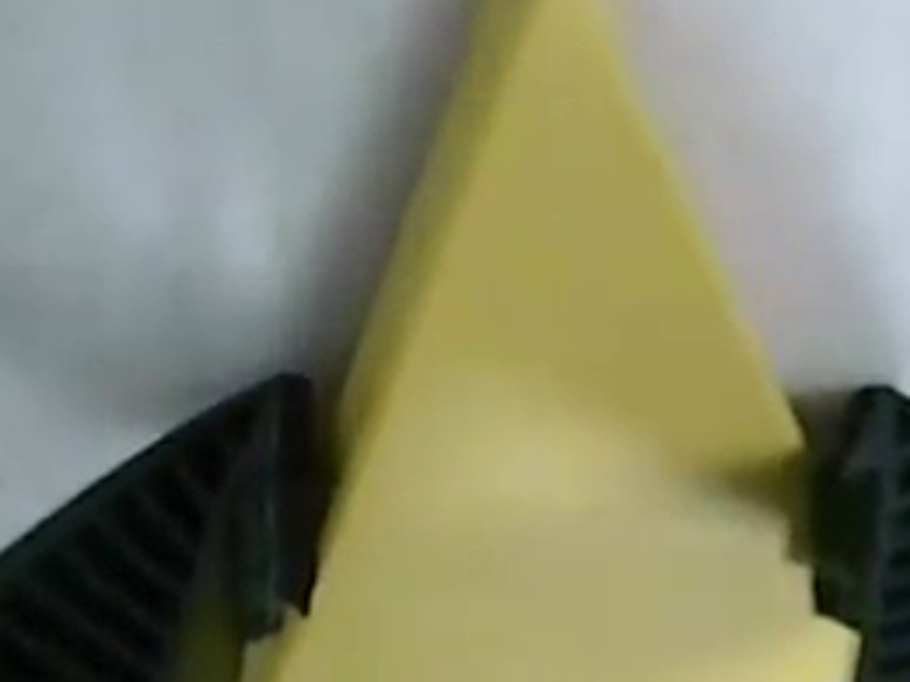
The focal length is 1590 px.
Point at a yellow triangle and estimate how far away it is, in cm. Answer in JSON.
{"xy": [568, 596], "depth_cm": 11.8}
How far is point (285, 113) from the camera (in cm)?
10.2
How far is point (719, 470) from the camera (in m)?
0.111
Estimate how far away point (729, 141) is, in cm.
10.0
